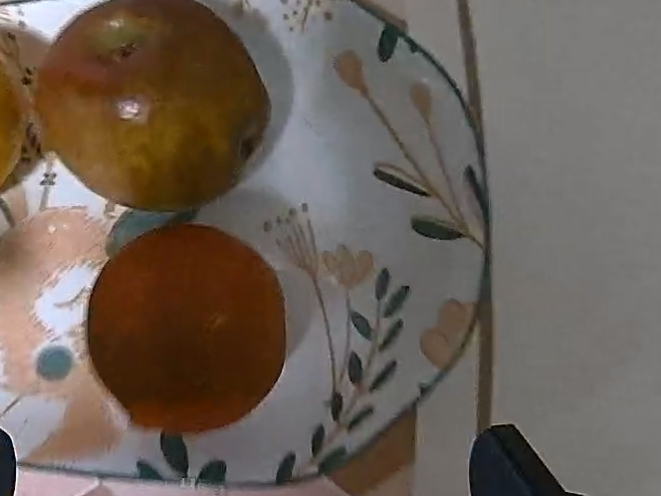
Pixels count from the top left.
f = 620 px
Which way should I slide the picture under the crop box to centre the dark orange seen at 184,328, left or right?
Answer: right
If you crop this photo from the top edge downward, is the red-brown apple seen at 148,97 the last of the two to be cut away, compared with the dark orange seen at 184,328?
Answer: no
